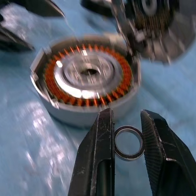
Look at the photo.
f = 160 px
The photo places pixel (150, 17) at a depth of 116 millimeters.
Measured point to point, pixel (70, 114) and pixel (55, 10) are 152 millimeters apart.
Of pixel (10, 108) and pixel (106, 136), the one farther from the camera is pixel (10, 108).
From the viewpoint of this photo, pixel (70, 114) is 123 millimeters away.
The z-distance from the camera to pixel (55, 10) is 205 millimeters.
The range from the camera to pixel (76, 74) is 142 millimeters.
